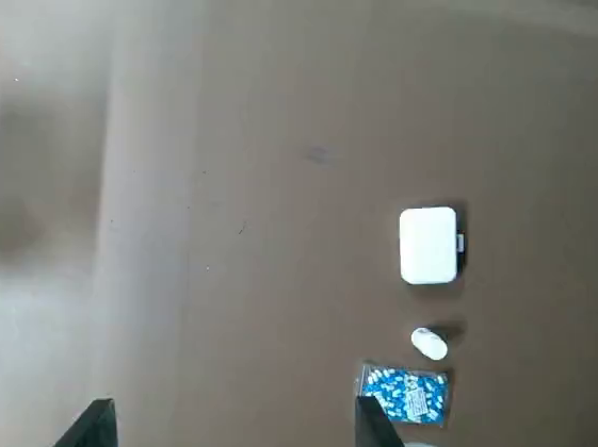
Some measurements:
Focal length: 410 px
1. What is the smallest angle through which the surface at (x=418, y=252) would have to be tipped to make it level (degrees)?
16°
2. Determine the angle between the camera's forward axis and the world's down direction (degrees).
6°
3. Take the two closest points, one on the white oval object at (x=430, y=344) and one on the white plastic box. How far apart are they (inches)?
2.8 inches
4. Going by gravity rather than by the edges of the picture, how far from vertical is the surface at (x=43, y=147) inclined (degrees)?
90°
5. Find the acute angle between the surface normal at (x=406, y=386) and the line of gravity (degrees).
7°
